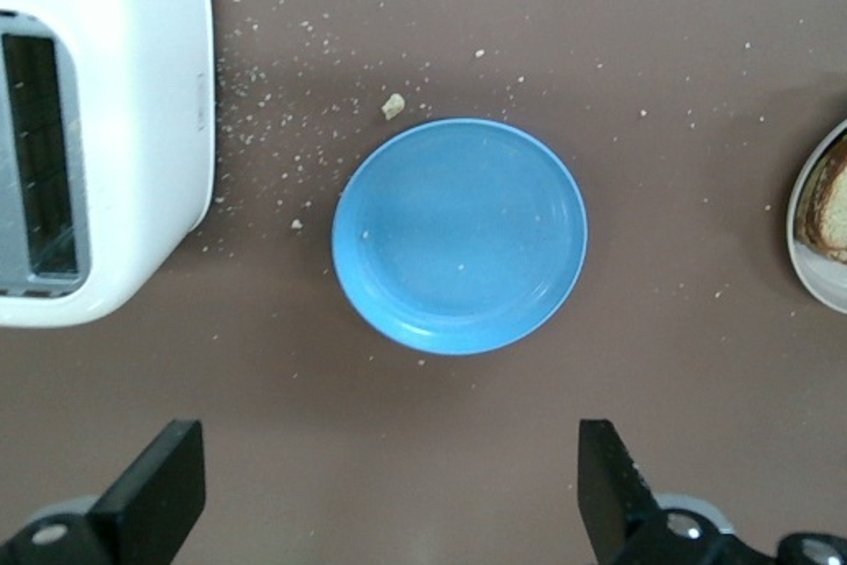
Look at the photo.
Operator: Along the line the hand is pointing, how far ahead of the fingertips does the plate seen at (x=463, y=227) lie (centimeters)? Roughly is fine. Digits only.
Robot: 35
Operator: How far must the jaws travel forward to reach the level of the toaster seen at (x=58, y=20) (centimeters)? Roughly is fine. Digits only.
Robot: 14
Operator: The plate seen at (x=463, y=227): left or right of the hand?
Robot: right
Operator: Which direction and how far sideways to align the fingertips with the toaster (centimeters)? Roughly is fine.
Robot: left: 16
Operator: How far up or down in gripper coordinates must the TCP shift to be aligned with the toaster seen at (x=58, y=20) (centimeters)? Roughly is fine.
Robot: up: 13
